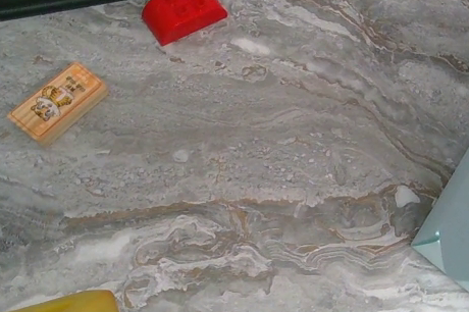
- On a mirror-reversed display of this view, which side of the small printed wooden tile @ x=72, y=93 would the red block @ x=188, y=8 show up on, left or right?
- left
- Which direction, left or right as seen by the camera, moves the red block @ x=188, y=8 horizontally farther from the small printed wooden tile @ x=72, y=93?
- right
